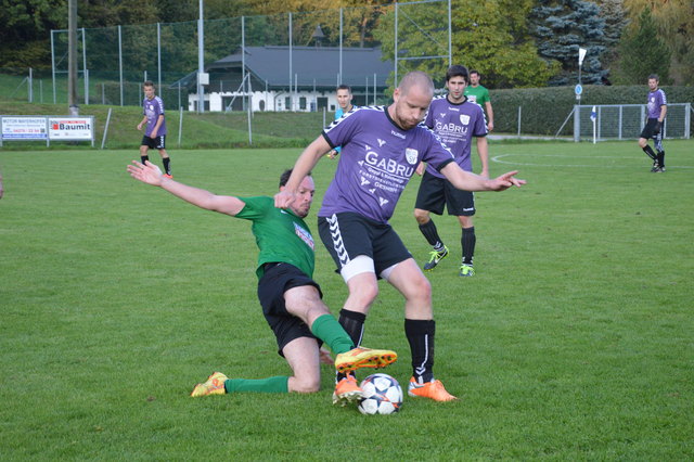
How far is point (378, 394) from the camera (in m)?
4.789
